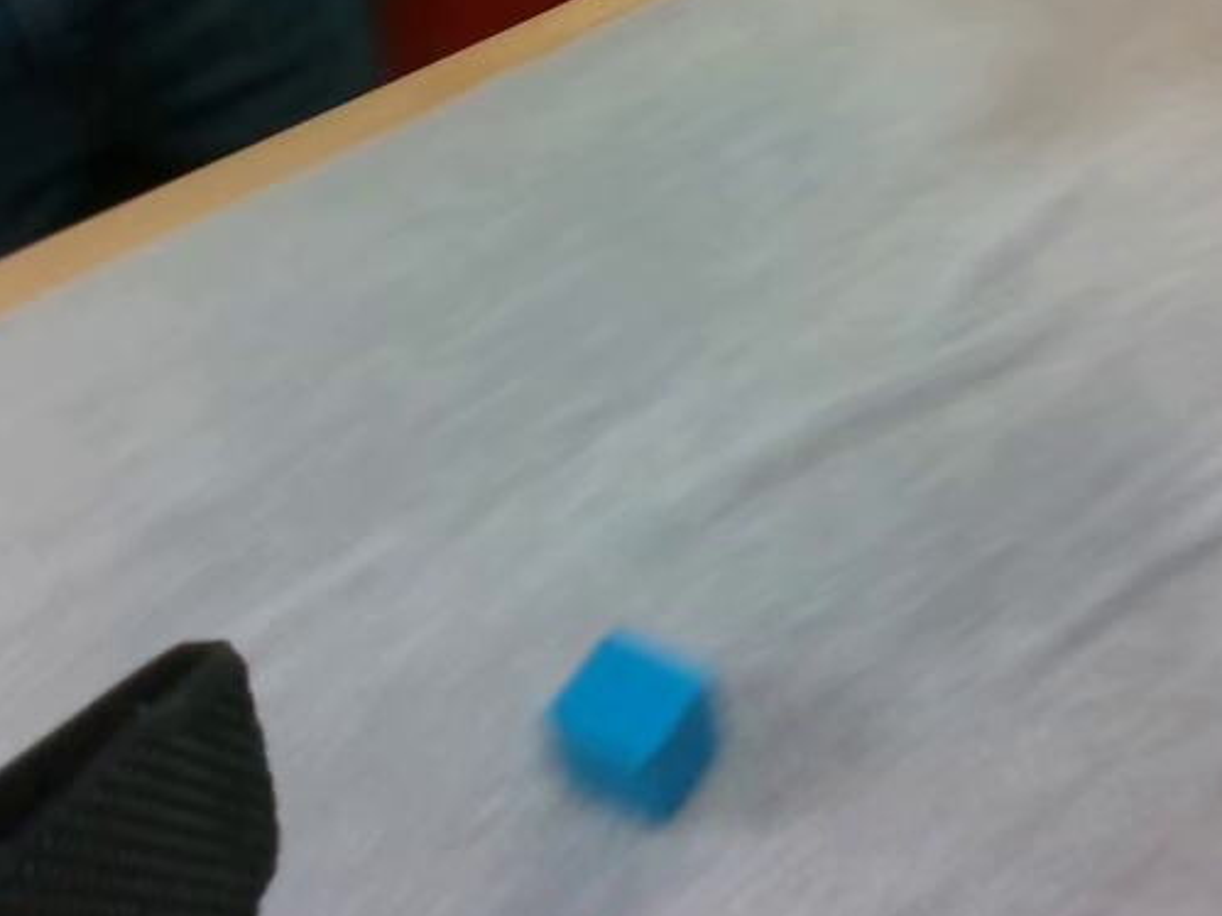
> How wide is the blue cube, for grasping purposes (cm)?
around 5.1cm
> depth of the blue cube
In cm, please.
around 42.7cm
